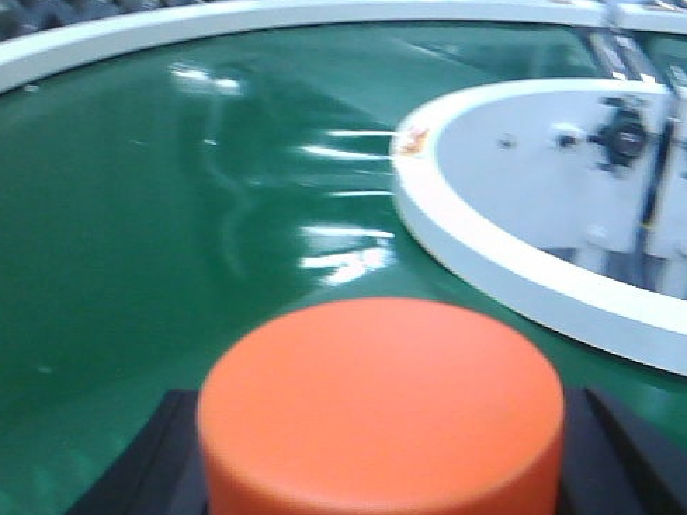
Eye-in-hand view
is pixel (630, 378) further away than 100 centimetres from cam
nope

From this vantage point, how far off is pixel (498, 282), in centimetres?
50.4 centimetres

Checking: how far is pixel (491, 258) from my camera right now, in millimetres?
509 millimetres

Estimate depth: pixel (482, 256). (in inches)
20.2 inches

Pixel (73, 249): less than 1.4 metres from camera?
yep

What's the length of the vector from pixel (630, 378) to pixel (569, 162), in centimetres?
50.5 centimetres

